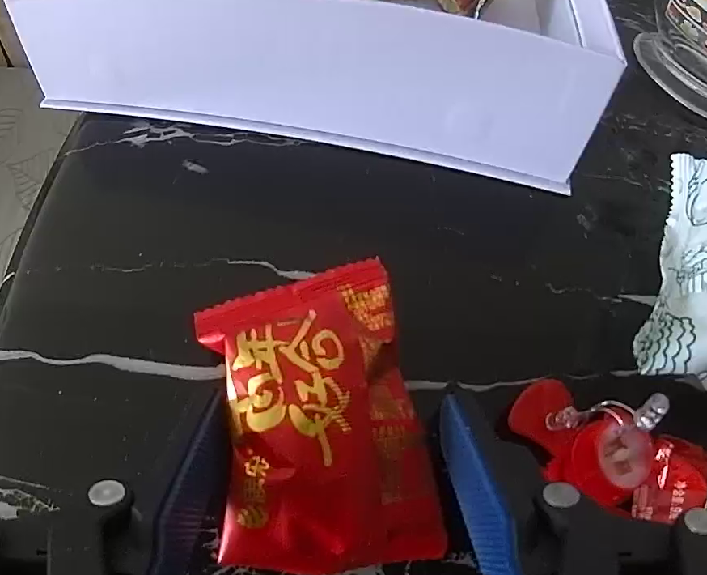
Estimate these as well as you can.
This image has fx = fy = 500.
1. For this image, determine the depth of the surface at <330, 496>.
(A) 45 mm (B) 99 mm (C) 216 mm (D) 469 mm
B
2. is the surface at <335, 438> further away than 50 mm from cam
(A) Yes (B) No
A
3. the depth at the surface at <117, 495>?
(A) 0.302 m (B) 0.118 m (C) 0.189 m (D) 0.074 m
D
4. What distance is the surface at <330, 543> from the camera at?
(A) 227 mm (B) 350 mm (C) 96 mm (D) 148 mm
C
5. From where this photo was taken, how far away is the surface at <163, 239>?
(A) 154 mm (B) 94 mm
A
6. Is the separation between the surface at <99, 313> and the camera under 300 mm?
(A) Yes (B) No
A
